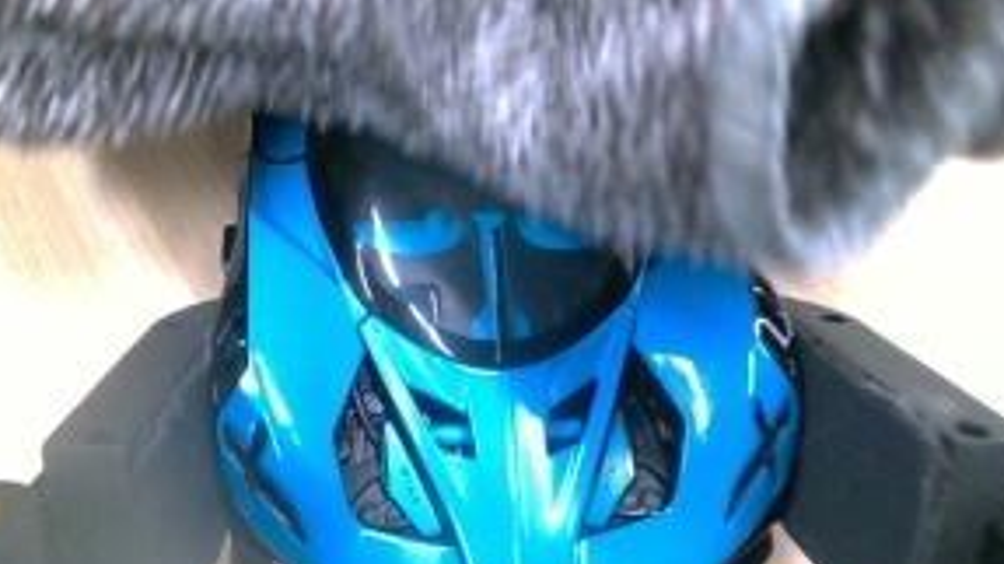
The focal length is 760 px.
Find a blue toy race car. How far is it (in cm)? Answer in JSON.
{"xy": [512, 408], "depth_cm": 7.2}
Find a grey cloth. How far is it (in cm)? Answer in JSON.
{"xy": [711, 71], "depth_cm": 5.5}
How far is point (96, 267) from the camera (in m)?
0.122
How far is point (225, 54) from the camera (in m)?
0.077
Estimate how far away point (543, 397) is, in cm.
7.3
